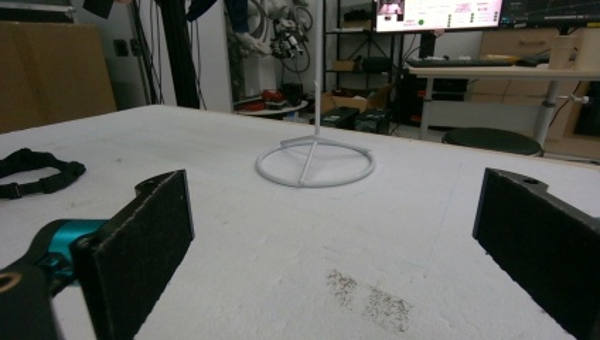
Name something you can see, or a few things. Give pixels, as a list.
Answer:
- black tie [34, 170]

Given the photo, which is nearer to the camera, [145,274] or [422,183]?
[145,274]

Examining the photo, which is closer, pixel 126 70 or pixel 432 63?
pixel 432 63

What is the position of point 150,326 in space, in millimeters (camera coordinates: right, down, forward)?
(-77, 81, 159)

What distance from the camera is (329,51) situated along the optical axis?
3339mm

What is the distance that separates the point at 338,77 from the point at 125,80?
2040 mm

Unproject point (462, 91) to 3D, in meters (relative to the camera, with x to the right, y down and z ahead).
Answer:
(1.204, -0.586, 2.263)

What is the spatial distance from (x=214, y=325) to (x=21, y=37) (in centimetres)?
213.7

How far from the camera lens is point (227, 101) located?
9.137 feet

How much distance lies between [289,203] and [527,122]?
71.89 inches

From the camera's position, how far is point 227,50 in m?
2.704

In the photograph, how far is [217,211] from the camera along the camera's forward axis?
10.34 inches

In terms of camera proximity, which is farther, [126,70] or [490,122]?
[126,70]

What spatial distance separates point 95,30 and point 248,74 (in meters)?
1.663

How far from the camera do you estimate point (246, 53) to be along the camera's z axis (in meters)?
3.064

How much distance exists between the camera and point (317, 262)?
20.0 centimetres

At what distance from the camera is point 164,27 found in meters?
1.407

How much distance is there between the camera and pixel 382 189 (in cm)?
29.2
